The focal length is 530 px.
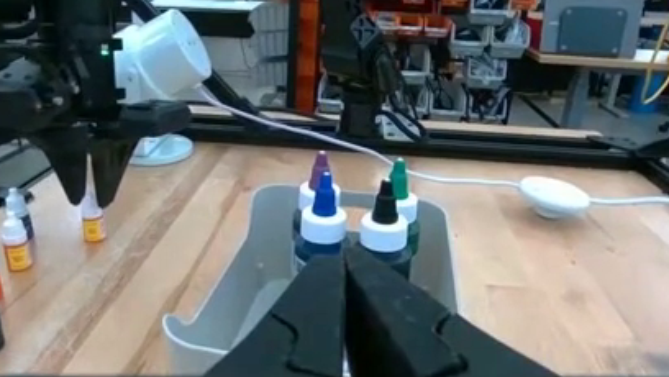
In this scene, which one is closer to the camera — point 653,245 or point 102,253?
point 102,253

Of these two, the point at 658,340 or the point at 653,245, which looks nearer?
the point at 658,340

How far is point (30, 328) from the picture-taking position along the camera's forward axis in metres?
0.351

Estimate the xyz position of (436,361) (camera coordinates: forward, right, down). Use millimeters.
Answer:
(63, 12, 20)

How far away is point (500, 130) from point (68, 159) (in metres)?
0.626

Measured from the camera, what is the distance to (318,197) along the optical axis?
31.1cm

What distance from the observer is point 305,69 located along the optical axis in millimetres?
2420

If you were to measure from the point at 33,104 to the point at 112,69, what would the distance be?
0.073m

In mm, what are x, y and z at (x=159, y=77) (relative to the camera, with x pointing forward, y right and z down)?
(605, -204, -129)

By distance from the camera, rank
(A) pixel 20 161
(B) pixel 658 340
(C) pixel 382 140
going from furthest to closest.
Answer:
(A) pixel 20 161
(C) pixel 382 140
(B) pixel 658 340

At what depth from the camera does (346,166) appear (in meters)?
0.674

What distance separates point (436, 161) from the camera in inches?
27.97

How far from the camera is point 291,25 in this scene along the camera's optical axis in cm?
236.7

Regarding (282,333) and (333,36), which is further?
(333,36)

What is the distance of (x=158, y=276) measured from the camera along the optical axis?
0.421 metres

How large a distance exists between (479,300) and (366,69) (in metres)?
0.347

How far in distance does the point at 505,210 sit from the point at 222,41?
3124 mm

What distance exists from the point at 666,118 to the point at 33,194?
3.711 metres

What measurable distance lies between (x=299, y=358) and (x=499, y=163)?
69.1cm

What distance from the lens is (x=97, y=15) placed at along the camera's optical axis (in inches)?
15.16

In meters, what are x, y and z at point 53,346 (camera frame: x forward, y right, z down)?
(0.338, -0.185, 0.104)

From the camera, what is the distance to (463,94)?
2175 mm

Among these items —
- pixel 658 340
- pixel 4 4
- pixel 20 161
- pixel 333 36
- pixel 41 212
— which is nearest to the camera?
pixel 4 4
